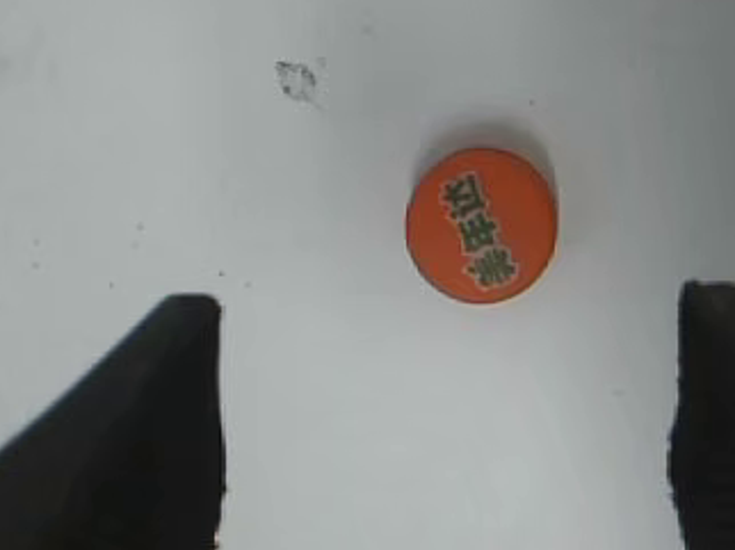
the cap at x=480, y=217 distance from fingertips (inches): 3.1
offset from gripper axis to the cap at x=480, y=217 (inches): right 0.3; down 0.8
